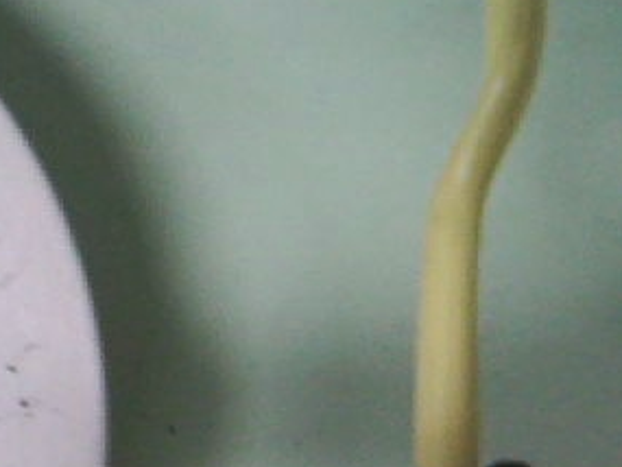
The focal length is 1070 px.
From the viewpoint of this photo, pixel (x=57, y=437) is 0.187 meters away.
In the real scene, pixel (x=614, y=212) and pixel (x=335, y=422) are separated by 0.062 meters, point to point.
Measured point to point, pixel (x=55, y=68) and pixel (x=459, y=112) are 0.073 meters apart.
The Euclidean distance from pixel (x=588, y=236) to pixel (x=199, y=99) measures 0.074 meters.
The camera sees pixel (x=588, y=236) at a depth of 0.187 meters.
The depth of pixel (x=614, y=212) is 0.187 meters.
